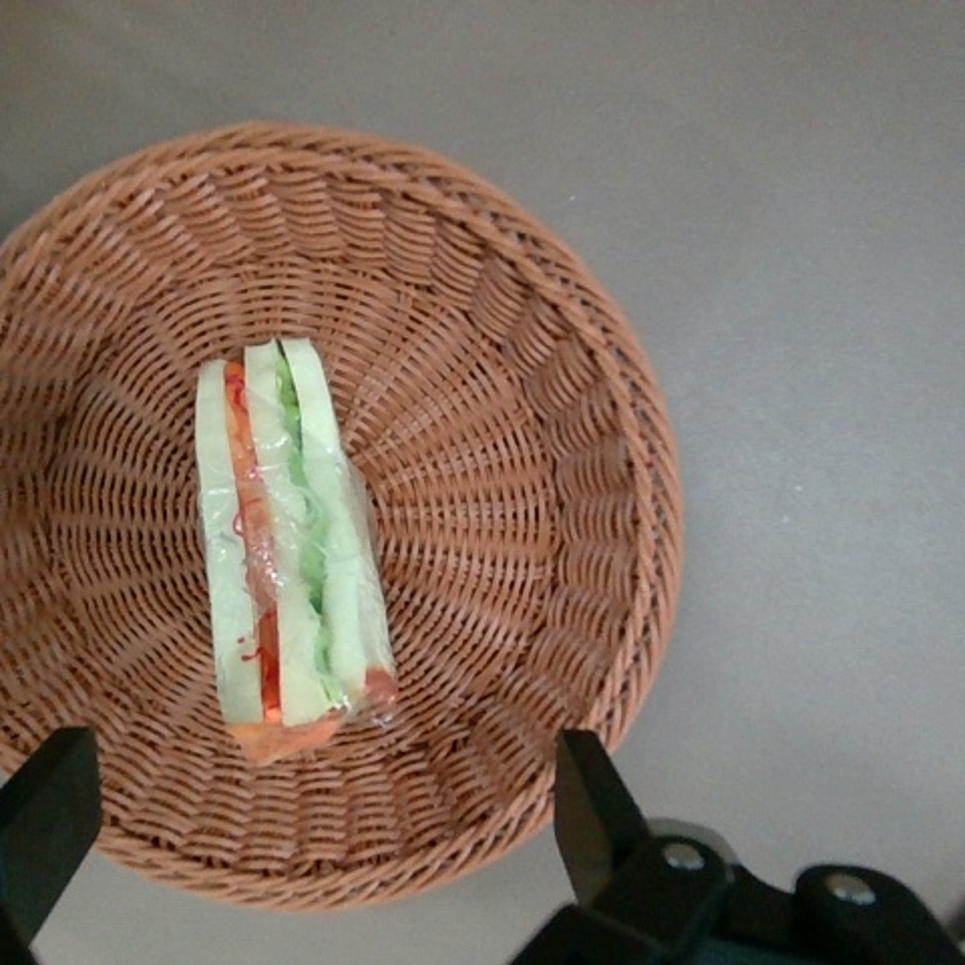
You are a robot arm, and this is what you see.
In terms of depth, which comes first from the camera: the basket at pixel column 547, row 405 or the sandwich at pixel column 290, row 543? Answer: The sandwich is in front.
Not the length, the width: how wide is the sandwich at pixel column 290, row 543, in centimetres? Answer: About 5.2 centimetres across.
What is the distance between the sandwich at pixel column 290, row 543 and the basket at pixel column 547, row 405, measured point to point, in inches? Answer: About 4.8 inches, straight-line.
